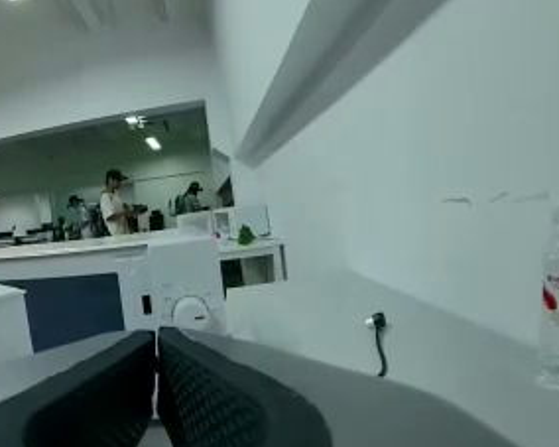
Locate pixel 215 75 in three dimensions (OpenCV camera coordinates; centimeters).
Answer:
(-55.3, -144.1, 266.1)

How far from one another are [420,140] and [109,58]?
9.839ft

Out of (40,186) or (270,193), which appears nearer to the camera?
(270,193)

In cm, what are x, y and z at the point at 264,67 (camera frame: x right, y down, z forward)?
(-2.9, -62.3, 113.3)

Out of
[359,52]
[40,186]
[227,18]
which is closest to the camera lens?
[359,52]

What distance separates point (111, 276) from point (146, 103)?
272.4 centimetres

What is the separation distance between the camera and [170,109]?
104.87 inches

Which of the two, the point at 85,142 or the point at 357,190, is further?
the point at 85,142

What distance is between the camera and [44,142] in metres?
3.284

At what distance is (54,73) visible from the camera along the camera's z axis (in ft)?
7.299

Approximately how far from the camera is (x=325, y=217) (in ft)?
4.287

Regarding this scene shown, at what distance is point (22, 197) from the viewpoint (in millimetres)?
3225

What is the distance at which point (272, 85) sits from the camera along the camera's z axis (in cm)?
114.3

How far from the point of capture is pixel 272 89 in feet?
3.878

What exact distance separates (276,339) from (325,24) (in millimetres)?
804

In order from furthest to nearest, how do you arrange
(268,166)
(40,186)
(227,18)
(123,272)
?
(40,186)
(268,166)
(227,18)
(123,272)

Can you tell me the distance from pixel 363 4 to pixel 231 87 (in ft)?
5.072

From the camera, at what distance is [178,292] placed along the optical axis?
12.62 inches

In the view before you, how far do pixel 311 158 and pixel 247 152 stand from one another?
46.73 inches

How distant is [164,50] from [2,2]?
1.704m

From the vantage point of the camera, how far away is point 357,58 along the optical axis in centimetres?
81.2

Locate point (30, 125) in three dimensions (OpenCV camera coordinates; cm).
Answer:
(-250.5, -100.2, 221.4)

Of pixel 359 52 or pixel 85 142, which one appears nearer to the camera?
pixel 359 52
